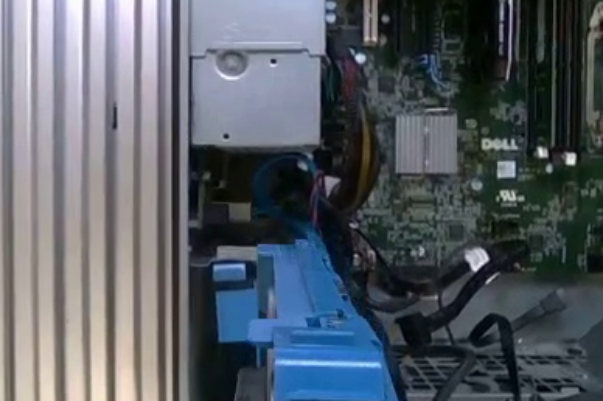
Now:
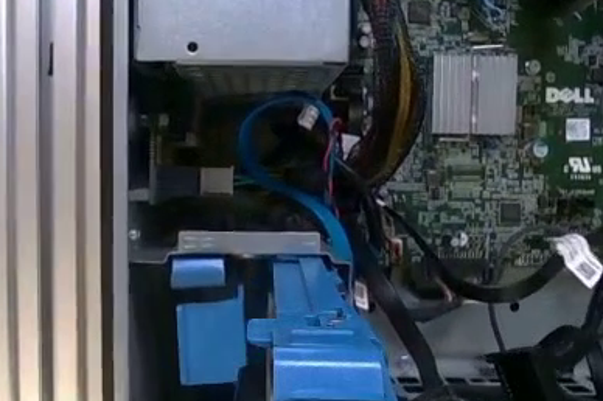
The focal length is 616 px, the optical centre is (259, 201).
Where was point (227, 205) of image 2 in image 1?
[247, 228]
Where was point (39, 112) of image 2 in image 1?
[107, 157]
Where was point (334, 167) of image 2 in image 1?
[318, 203]
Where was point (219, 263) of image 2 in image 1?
[242, 266]
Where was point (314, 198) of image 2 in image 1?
[306, 223]
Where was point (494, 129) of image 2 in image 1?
[442, 169]
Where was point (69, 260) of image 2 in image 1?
[128, 266]
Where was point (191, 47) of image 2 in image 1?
[225, 136]
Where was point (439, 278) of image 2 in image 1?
[402, 280]
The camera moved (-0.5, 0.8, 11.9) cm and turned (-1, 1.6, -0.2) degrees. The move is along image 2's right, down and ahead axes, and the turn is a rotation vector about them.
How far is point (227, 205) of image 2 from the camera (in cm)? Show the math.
In image 1: (247, 228)
Lens distortion: small
Corrected for the turn = (247, 228) rotated by (1, -1.6, 0.2) degrees = (230, 217)
Parallax in y = 217 - 205 = 12 px
Pixels from centre = 217 - 201 = 16 px
Depth = (focal length × move down - pixels from centre × move ahead) / parallax = (616 × 0.8 - 16 × 11.9) / 12 = (492.8 - 190.4) / 12 = 302.4 / 12 = 25.2 cm
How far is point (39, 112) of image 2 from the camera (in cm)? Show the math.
In image 1: (107, 157)
Lens distortion: small
Corrected for the turn = (107, 157) rotated by (1, -1.6, 0.2) degrees = (89, 145)
Parallax in x = 89 - 39 = 50 px
Pixels from centre = 89 - 259 = -170 px
Depth = (focal length × move right - pixels from centre × move ahead) / parallax = (616 × (-0.5) - (-170) × 11.9) / 50 = (-308 - (-2023)) / 50 = 1715 / 50 = 34.3 cm
